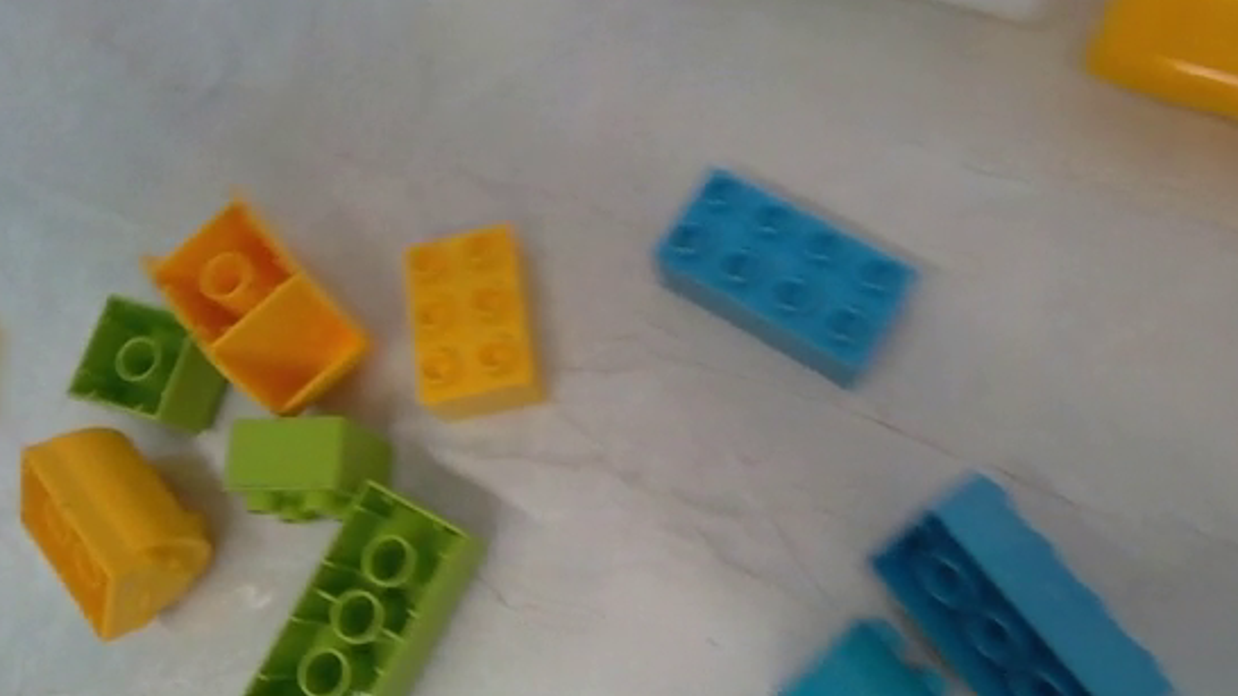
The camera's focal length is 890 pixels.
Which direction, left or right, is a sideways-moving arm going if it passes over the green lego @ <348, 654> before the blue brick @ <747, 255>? Right.
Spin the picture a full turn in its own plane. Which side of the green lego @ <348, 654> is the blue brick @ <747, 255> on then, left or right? Right.
